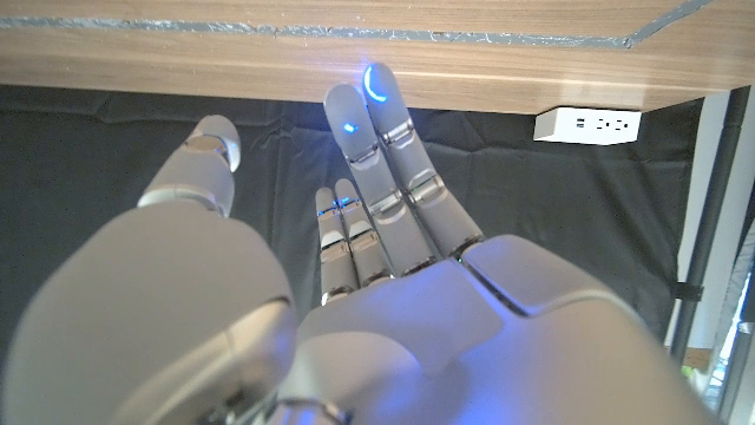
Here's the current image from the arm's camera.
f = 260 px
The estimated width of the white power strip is 6 centimetres.
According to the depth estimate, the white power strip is 45 centimetres from the camera.
